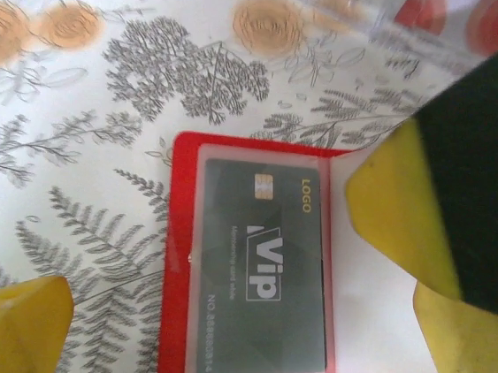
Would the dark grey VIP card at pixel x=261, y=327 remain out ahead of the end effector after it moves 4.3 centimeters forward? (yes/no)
No

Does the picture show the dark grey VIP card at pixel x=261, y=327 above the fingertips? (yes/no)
No

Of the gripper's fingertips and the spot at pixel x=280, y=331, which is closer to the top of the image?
The gripper's fingertips

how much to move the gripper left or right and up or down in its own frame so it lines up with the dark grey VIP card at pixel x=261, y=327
Right by 0.8 centimeters and down by 4.8 centimeters

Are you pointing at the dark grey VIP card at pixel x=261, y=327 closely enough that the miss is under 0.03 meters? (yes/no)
No

